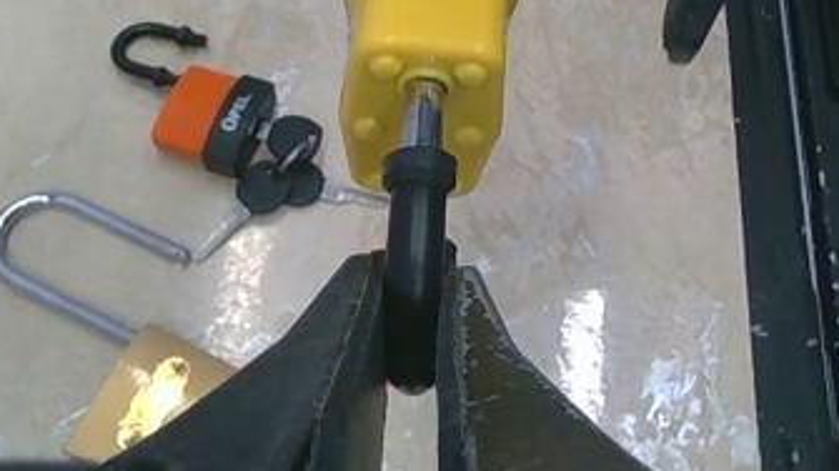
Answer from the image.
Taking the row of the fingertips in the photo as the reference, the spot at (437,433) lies below it.
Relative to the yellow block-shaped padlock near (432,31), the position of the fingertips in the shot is lower.
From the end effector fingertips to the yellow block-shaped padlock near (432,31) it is 3.8 centimeters.
